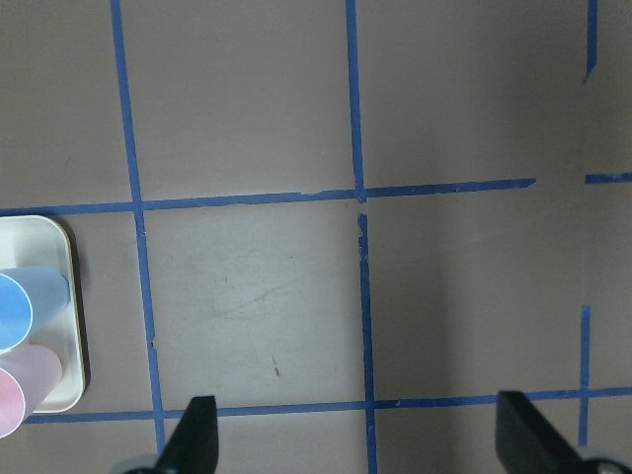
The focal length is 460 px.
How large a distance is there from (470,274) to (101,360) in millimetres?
423

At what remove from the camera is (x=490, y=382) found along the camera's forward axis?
0.515m

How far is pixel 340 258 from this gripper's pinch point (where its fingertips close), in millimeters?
340

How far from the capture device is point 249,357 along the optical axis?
0.514 m

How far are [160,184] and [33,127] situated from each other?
14.5cm

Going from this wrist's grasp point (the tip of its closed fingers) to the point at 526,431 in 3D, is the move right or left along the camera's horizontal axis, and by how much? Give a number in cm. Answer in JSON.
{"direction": "right", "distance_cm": 4.4}

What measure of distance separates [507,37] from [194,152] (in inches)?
13.54

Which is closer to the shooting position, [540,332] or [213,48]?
[213,48]

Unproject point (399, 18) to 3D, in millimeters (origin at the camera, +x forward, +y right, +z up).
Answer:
(465, 82, 224)

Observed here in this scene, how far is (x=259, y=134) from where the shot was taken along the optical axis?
1.579 feet

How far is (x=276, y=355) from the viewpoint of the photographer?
0.513 m

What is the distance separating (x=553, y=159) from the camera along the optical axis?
18.97 inches

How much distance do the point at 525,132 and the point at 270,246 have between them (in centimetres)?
29.5

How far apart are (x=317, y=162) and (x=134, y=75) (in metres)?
0.209

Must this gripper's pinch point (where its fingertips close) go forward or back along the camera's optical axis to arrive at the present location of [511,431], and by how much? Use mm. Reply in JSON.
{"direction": "back", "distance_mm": 25}

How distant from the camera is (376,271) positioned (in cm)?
49.9

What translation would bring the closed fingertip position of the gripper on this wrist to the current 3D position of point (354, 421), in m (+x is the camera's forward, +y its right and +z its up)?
(0.362, 0.028, -0.151)

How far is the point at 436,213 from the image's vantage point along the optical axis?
1.608ft

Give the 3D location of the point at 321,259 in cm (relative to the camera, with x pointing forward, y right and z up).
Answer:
(49.8, 0.3, -2.2)

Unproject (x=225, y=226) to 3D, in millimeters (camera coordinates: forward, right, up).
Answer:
(495, -100, 13)

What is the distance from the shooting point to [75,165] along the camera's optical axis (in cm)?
48.7

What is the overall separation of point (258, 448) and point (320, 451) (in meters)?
0.072

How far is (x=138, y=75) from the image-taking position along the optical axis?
1.557 ft

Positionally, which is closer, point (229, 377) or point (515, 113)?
point (515, 113)
